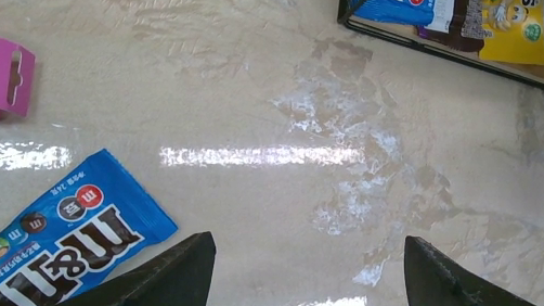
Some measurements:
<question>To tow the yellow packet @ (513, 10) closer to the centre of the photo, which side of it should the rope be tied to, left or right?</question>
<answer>left</answer>
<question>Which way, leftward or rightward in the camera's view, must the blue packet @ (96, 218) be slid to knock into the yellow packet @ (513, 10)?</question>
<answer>rightward</answer>
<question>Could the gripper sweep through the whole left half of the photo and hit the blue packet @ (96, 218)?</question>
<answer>yes</answer>
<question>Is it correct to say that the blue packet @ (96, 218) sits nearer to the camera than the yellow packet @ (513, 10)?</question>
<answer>yes</answer>
